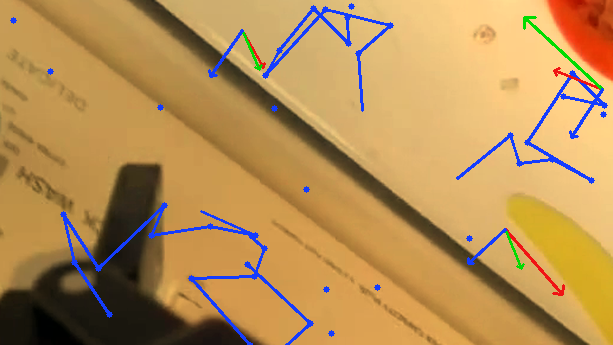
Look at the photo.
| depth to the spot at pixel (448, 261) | 401 mm |
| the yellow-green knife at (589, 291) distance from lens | 414 mm |
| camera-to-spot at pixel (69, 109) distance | 289 mm |
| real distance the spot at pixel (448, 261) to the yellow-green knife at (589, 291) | 67 mm |
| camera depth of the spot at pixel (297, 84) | 363 mm |
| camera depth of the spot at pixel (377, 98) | 369 mm |
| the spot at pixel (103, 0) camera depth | 337 mm |
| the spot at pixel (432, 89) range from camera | 371 mm |
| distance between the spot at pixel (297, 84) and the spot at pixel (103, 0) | 87 mm |
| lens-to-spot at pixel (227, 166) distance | 331 mm |
